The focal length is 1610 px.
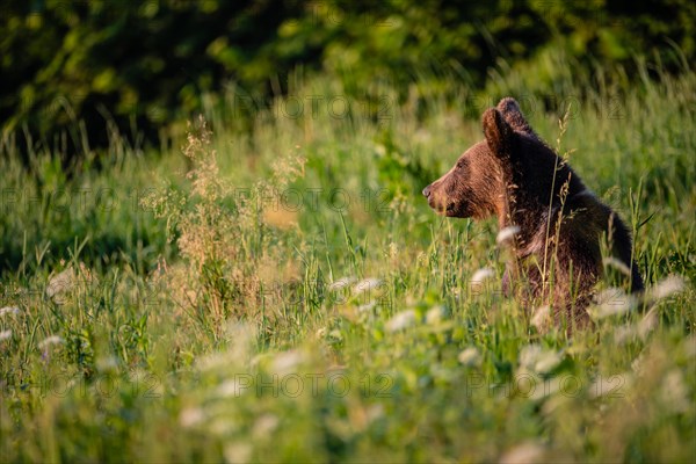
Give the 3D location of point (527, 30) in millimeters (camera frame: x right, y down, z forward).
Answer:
(2319, -2604, 20875)

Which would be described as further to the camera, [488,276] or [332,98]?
[332,98]

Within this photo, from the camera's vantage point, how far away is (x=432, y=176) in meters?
14.4

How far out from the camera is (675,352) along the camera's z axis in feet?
20.9

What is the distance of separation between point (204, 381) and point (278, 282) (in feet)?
10.6

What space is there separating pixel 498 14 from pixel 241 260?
35.5ft

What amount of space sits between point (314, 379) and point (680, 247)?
15.5 ft

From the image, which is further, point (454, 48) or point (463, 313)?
point (454, 48)

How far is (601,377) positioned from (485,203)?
152 inches

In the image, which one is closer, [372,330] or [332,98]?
[372,330]

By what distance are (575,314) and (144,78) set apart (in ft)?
50.5

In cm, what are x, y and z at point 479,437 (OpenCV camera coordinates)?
(46, 72, 568)

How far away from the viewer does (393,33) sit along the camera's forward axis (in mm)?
20656

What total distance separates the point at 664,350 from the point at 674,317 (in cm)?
218

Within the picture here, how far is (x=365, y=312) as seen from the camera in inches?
310

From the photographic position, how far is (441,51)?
66.9 ft

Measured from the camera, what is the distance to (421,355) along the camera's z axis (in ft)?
21.8

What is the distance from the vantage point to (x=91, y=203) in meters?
15.2

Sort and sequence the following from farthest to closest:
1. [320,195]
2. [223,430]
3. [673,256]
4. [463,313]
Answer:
[320,195] > [673,256] > [463,313] > [223,430]

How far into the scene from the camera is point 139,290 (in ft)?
34.1

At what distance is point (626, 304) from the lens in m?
7.33

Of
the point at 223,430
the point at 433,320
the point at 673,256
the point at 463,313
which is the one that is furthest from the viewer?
the point at 673,256

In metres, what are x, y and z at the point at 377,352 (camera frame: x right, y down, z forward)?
(0.13, 0.53, 7.08)
